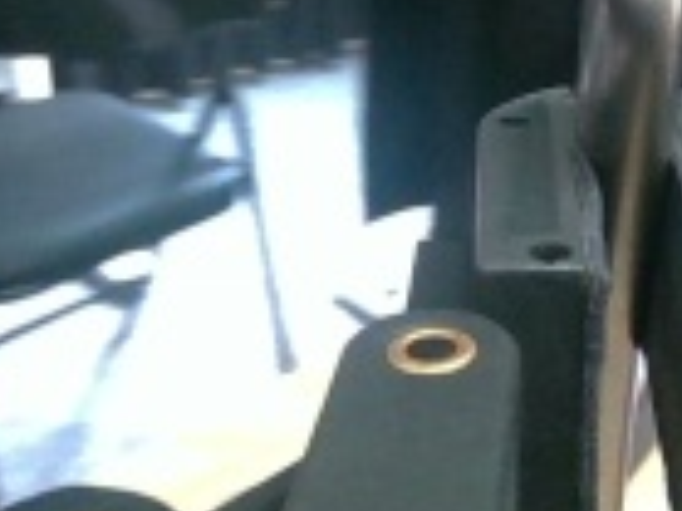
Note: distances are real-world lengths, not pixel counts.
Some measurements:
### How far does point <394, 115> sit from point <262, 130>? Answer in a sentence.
The real-world distance between point <262, 130> and point <394, 115> is approximately 2.5 ft.

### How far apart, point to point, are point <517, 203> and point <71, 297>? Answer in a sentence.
The segment joining point <517, 203> and point <71, 297> has a length of 5.7 ft.

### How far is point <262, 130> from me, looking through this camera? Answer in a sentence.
Relative to the camera, point <262, 130> sits at a depth of 7.7 ft.

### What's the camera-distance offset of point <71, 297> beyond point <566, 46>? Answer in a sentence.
Measured from the camera, point <71, 297> sits behind point <566, 46> by 0.9 ft.

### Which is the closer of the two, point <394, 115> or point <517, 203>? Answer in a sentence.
In the comparison between point <394, 115> and point <517, 203>, the closer to the camera is point <517, 203>.

